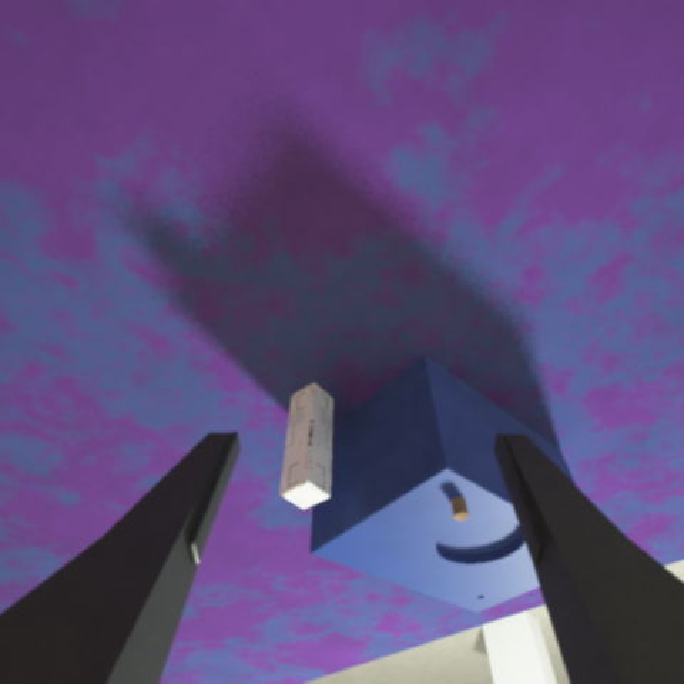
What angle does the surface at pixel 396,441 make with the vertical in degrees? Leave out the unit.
0
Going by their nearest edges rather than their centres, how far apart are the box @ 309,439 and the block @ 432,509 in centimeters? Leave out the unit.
2
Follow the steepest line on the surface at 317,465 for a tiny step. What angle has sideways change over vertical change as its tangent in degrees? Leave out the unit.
0
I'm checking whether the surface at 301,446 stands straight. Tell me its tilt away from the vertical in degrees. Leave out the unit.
0
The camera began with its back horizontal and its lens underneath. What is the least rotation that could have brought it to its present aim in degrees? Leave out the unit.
40
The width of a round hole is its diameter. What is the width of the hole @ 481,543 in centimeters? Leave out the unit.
5
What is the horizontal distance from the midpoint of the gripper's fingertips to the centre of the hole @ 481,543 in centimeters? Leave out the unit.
17
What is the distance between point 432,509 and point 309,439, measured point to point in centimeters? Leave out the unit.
7
